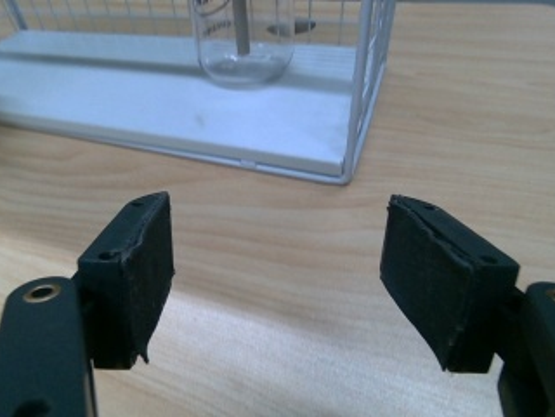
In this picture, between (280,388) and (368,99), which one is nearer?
(280,388)

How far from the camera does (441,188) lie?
21.1 cm

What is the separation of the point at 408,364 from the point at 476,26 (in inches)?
13.67

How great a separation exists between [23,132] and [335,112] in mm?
233

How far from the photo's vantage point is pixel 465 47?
1.103 feet

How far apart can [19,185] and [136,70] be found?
13.2cm

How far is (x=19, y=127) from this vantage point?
274 mm

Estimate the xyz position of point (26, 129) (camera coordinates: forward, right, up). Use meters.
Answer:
(0.276, -0.194, 0.061)

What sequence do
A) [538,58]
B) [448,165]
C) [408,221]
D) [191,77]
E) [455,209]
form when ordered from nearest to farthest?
[408,221] < [455,209] < [448,165] < [191,77] < [538,58]

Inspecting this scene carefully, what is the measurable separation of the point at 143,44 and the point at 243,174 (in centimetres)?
20.3

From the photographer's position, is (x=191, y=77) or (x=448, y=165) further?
(x=191, y=77)

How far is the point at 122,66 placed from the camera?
0.31m

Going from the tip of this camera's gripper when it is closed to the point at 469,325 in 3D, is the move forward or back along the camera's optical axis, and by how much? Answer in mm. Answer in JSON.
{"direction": "back", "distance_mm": 38}

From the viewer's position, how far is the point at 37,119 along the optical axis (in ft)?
0.85

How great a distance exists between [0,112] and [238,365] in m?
0.27

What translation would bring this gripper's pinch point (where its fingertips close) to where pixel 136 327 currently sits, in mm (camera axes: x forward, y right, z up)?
(-39, -28, -17)

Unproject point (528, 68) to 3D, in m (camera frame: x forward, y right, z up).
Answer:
(0.304, 0.192, 0.107)

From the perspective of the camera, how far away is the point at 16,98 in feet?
0.92

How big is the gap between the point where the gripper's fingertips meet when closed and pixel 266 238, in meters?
0.08

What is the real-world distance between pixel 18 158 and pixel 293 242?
8.10 inches

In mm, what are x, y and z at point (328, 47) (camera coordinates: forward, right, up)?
(310, 41, 131)

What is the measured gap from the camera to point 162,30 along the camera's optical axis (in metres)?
0.41

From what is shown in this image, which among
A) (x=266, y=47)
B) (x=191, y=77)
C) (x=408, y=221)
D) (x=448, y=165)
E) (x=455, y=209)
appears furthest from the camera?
(x=191, y=77)

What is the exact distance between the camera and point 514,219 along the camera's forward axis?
0.638ft

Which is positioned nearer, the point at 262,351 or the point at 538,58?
the point at 262,351

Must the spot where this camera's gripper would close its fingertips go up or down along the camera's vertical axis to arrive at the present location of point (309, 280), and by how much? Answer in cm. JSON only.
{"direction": "down", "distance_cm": 2.6}

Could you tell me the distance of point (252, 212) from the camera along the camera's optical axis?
0.20m
